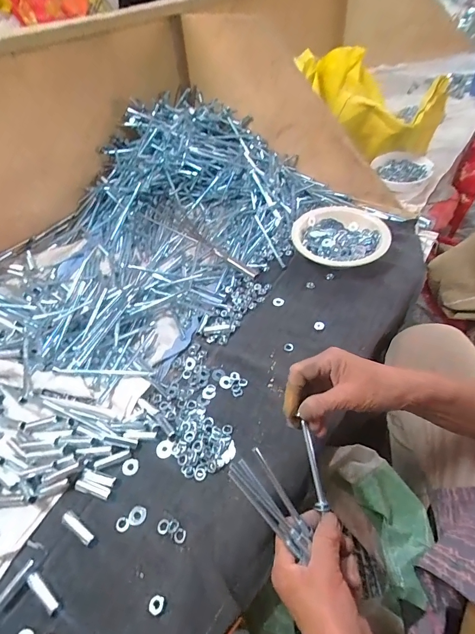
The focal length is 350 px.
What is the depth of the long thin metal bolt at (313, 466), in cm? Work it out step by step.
Edges: (301, 420), (323, 512)
Real span: about 9.7 cm
Apparent span = sqrt((323 - 301)^2 + (512 - 420)^2) = 95 px
Distance from the camera = focal length * real span / apparent span = 350 * 9.7 / 95 = 35.7 cm
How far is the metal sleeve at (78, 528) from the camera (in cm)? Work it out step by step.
Edges: (63, 514), (92, 543)
Real span: about 4.4 cm
Apparent span = sqrt((92 - 63)^2 + (543 - 514)^2) = 41 px
Distance from the camera = focal length * real span / apparent span = 350 * 4.4 / 41 = 37.6 cm
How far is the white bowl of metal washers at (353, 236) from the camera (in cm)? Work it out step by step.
Edges: (290, 236), (391, 236)
Real span: about 19.1 cm
Apparent span = 391 - 290 = 101 px
Distance from the camera = focal length * real span / apparent span = 350 * 19.1 / 101 = 66.2 cm
